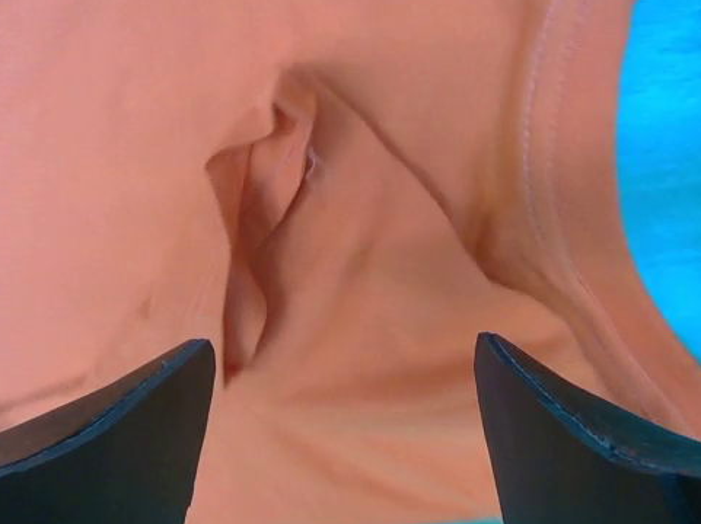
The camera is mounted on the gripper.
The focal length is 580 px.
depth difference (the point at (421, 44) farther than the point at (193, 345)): 2.9 in
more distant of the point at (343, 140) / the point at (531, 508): the point at (343, 140)
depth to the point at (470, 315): 9.1 in
